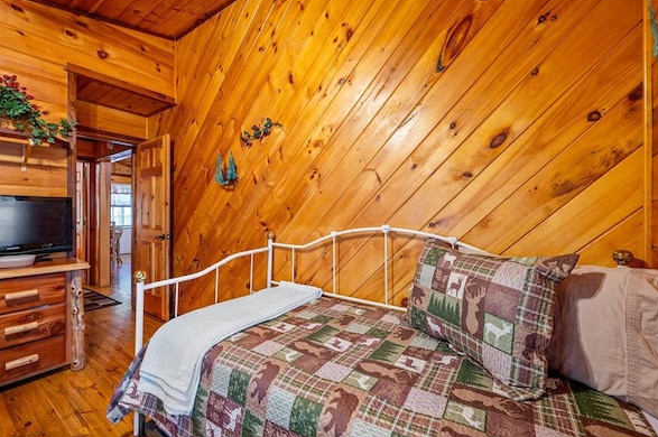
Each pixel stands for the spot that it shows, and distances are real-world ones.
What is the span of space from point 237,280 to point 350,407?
1.68 metres

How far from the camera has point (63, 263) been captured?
1928mm

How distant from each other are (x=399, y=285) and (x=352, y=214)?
0.47 meters

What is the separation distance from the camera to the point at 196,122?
103 inches

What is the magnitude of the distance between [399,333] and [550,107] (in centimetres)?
113

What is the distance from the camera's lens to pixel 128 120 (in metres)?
2.95

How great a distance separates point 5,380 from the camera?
1.69 meters

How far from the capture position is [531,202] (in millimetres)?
1305

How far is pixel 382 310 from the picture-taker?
5.22 feet

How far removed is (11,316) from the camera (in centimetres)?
171

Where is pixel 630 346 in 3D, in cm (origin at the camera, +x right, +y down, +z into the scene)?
(83, 35, 86)

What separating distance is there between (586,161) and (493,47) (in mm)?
632

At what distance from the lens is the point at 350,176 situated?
69.9 inches

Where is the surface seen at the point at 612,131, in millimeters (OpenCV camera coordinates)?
(1066, -328, 1157)

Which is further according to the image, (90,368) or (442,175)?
(90,368)

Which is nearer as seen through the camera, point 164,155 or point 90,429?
point 90,429

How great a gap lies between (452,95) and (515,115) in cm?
29

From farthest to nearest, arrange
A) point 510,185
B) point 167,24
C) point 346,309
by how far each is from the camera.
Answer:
point 167,24
point 346,309
point 510,185

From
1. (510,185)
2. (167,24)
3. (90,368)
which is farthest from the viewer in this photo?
(167,24)

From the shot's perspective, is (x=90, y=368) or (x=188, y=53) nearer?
(x=90, y=368)

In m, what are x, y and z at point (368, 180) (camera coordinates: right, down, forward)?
(0.22, -0.21, 1.72)

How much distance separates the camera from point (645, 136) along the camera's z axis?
108cm

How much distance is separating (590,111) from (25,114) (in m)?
3.12
